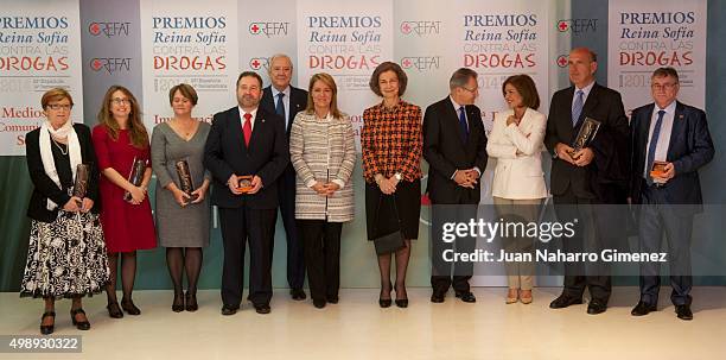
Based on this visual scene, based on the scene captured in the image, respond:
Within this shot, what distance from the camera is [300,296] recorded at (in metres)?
6.75

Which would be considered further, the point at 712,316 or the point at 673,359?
the point at 712,316

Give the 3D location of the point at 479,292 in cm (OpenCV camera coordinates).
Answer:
(98, 95, 695)

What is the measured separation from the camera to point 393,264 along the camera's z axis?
23.9ft

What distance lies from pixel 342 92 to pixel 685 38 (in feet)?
9.65

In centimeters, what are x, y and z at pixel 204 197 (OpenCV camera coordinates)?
(-120, 13, 627)

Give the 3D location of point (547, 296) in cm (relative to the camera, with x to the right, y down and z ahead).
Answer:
(151, 95, 676)

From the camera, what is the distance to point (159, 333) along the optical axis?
5648 mm

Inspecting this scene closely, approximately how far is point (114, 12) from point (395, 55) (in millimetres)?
2443

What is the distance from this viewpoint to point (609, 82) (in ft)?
23.0

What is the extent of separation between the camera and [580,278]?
634 cm

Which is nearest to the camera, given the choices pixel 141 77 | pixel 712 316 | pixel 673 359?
pixel 673 359

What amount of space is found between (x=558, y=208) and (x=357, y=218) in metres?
1.81

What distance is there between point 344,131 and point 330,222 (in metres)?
0.71

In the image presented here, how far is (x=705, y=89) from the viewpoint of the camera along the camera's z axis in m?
7.02

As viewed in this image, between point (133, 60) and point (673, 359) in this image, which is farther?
point (133, 60)

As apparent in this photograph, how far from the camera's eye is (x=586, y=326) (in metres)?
5.75

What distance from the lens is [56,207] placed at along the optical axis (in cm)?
557

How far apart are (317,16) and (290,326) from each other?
108 inches

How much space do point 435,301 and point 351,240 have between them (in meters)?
1.07

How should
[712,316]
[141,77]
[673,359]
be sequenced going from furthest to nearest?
[141,77], [712,316], [673,359]

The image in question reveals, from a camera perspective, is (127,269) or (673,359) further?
(127,269)

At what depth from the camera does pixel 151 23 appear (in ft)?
23.3
